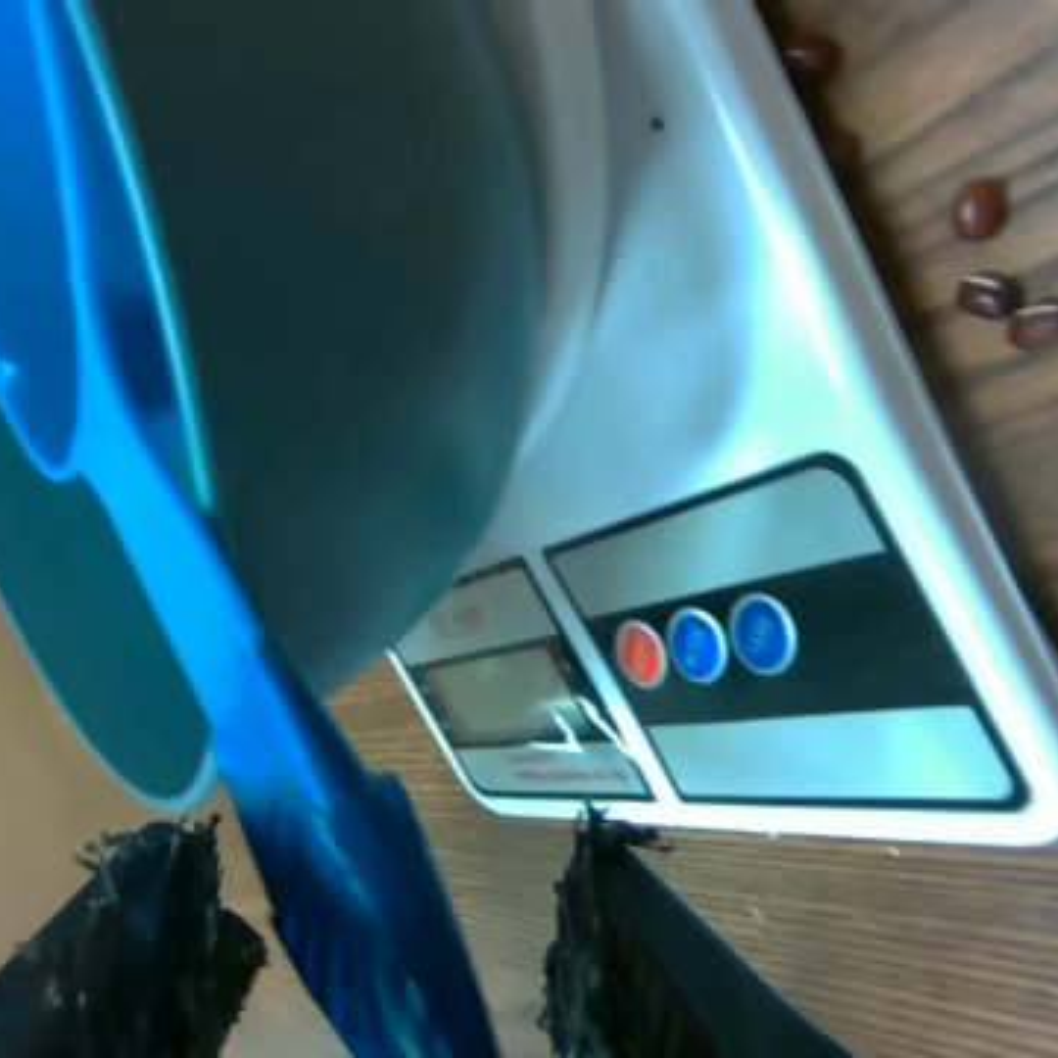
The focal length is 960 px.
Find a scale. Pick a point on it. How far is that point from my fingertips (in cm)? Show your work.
Where the fingertips would meet: pixel (395, 874), depth ≈ 9.5 cm
Scale: pixel (730, 648), depth ≈ 15.6 cm
Forward = object depth - fingertip depth = 15.6 - 9.5 = 6.1 cm
Right of the fingertips ≈ 5.5 cm
Down from the fingertips ≈ -1.5 cm
Total distance = √(forward² + right² + down²) = √(6.1² + 5.5² + (-1.5)²) = 8.3 cm
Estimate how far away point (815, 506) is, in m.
0.132
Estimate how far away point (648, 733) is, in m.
0.181
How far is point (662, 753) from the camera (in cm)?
18.1
